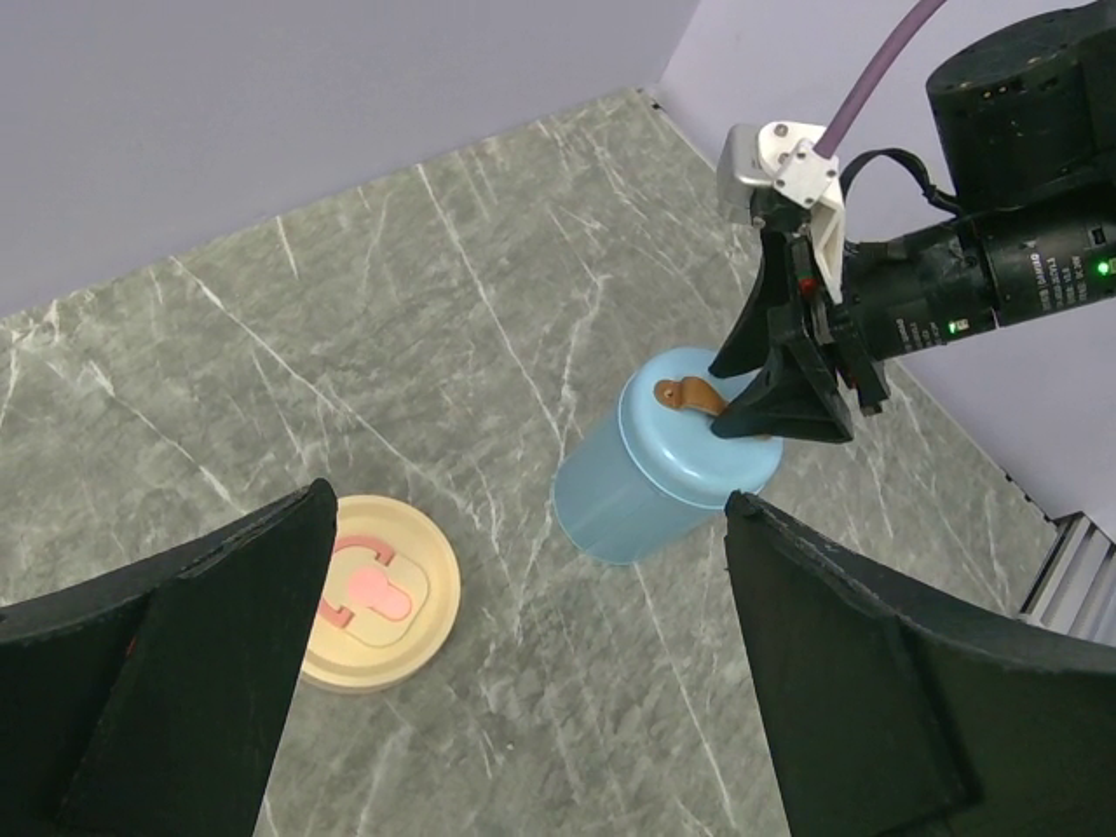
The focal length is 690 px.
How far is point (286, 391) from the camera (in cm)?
51.5
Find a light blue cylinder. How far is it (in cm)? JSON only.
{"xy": [653, 471], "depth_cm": 41.3}
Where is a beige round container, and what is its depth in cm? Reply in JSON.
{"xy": [393, 583], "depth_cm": 41.6}
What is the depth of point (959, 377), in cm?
76.8
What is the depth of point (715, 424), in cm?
40.8
